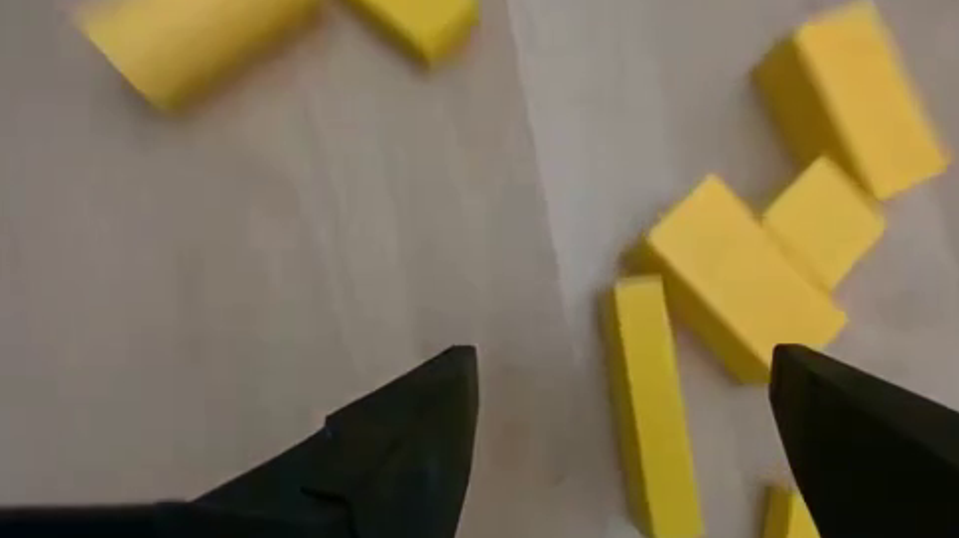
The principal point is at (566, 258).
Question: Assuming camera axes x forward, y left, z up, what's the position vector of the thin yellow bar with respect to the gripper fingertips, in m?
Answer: (0.073, -0.013, -0.022)

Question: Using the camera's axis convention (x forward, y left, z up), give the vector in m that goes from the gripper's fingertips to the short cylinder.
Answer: (0.070, 0.115, 0.090)

